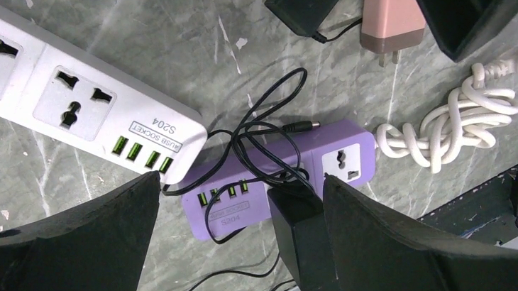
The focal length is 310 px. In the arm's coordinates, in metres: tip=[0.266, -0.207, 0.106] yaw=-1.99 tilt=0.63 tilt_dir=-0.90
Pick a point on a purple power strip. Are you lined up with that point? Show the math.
Purple power strip: pixel (240, 210)
Spot straight below the gripper: (206, 126)
Offset right in the image ≈ 0.018 m
Offset up in the image ≈ -0.059 m
Image right, in the arm's axes = (cos(yaw), sin(yaw)) = (cos(-1.99), sin(-1.99)) = (-0.407, -0.913)
Image up, in the arm's axes = (-sin(yaw), cos(yaw)) = (0.913, -0.407)
Move = offset right × image right + offset up × image up = 0.018 × (-0.407, -0.913) + (-0.059) × (0.913, -0.407) = (-0.061, 0.008) m
Goal = tip + move = (0.266, -0.207) + (-0.061, 0.008) = (0.205, -0.199) m
Distance to move = √((-0.061)² + 0.008²) = 0.062 m
Lined up (within 0.02 m)? 0.062 ≥ 0.02, so no
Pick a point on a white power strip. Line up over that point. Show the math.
White power strip: pixel (27, 77)
Spot straight below the gripper: (206, 126)
Offset right in the image ≈ -0.100 m
Offset up in the image ≈ 0.045 m
Image right, in the arm's axes = (cos(yaw), sin(yaw)) = (cos(-1.99), sin(-1.99)) = (-0.407, -0.913)
Image up, in the arm's axes = (-sin(yaw), cos(yaw)) = (0.913, -0.407)
Move = offset right × image right + offset up × image up = -0.100 × (-0.407, -0.913) + 0.045 × (0.913, -0.407) = (0.082, 0.073) m
Goal = tip + move = (0.266, -0.207) + (0.082, 0.073) = (0.348, -0.134) m
Distance to move = √(0.082² + 0.073²) = 0.110 m
Lined up before the move (within 0.02 m)? 0.110 ≥ 0.02, so no
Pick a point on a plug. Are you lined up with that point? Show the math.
Plug: pixel (392, 28)
Spot straight below the gripper: (206, 126)
Offset right in the image ≈ 0.129 m
Offset up in the image ≈ 0.072 m
Image right, in the arm's axes = (cos(yaw), sin(yaw)) = (cos(-1.99), sin(-1.99)) = (-0.407, -0.913)
Image up, in the arm's axes = (-sin(yaw), cos(yaw)) = (0.913, -0.407)
Move = offset right × image right + offset up × image up = 0.129 × (-0.407, -0.913) + 0.072 × (0.913, -0.407) = (0.013, -0.147) m
Goal = tip + move = (0.266, -0.207) + (0.013, -0.147) = (0.279, -0.354) m
Distance to move = √(0.013² + (-0.147)²) = 0.148 m
Lined up (within 0.02 m)? 0.148 ≥ 0.02, so no
